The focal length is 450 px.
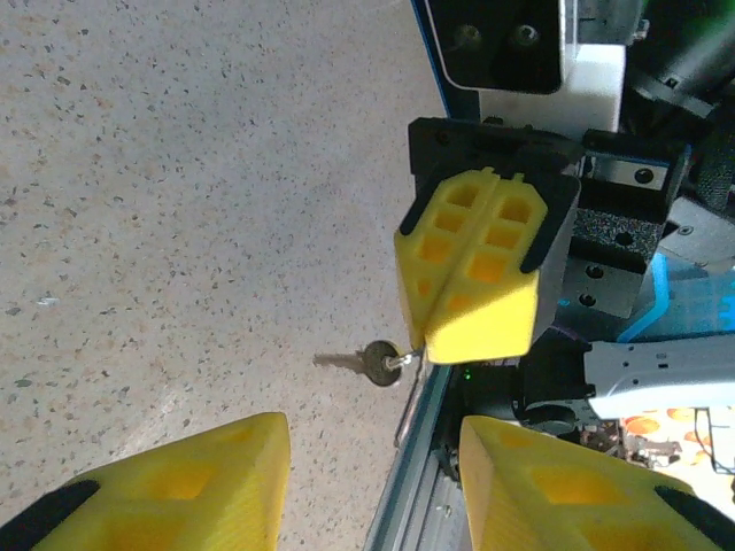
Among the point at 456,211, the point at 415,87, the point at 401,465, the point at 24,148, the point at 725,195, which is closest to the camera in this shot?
the point at 456,211

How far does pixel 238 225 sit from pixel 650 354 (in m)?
0.387

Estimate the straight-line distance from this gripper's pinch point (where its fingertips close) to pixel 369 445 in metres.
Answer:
0.280

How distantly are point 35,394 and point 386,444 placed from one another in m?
0.273

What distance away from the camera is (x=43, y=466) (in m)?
0.164

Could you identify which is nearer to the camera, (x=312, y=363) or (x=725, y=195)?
(x=725, y=195)

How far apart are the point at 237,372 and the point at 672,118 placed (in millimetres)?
249

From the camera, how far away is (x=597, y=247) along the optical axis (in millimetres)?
172

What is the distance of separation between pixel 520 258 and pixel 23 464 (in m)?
0.187

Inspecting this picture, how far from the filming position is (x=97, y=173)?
194mm

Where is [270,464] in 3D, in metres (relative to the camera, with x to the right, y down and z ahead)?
(-0.017, 0.034, 0.079)

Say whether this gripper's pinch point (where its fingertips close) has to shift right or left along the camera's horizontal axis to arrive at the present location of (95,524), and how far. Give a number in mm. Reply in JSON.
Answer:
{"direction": "left", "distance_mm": 35}

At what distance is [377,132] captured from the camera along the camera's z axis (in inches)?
16.81

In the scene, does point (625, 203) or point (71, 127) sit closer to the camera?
point (625, 203)

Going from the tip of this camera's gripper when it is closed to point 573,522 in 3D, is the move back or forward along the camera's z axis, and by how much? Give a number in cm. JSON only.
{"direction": "back", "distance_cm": 3.7}

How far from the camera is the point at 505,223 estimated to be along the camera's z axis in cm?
14.2

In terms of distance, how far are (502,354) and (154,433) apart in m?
0.160

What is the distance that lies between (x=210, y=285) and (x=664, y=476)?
0.218 meters

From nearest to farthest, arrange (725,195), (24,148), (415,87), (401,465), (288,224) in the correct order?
(24,148) < (725,195) < (288,224) < (401,465) < (415,87)

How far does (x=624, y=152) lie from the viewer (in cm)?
15.6

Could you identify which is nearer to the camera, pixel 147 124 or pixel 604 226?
pixel 604 226

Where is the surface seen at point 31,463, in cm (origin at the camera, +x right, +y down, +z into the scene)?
(-12.3, 6.9, 16.1)

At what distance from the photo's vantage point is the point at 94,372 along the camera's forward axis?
18.4 cm

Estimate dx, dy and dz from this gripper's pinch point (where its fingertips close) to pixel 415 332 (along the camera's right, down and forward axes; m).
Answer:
(0.013, -0.017, 0.043)

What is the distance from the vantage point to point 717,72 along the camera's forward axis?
0.181 metres

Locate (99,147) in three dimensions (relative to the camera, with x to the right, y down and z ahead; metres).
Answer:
(-0.119, -0.056, 0.196)

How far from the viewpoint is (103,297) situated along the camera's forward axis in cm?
19.1
